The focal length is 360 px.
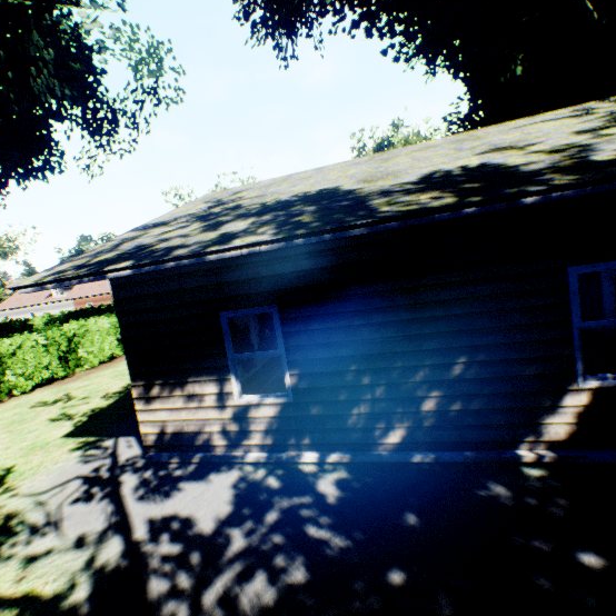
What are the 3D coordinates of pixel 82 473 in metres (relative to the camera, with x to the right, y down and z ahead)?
(-4.28, 3.12, 6.81)

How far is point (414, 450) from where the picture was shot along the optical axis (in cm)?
549

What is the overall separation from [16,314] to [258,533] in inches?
2357

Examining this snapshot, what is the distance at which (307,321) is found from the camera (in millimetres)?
5578

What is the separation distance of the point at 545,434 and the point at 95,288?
169ft

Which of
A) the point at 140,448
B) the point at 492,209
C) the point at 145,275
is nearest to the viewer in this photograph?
the point at 492,209

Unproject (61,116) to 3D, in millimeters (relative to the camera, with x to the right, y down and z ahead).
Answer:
(-11471, -8966, 16083)

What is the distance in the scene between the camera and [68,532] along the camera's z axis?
5173mm

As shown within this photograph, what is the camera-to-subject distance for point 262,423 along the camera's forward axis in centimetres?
607

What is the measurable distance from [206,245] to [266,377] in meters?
6.58

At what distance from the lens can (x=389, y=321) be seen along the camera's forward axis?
5260 millimetres

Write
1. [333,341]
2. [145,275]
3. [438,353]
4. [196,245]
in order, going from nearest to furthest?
[196,245] → [438,353] → [333,341] → [145,275]

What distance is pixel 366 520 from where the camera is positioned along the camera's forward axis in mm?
4513

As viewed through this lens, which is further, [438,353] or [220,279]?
[220,279]

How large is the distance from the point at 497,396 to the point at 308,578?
10.9 feet

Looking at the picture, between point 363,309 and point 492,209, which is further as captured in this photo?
point 363,309

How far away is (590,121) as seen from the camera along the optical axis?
610 centimetres

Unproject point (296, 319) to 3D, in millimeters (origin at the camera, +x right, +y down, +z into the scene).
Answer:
(-184, 171, 5617)

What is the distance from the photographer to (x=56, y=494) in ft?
20.4

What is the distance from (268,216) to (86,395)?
34.8ft

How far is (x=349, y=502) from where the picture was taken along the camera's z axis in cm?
490

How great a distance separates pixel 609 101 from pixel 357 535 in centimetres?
1020

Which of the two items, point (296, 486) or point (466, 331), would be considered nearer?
point (466, 331)
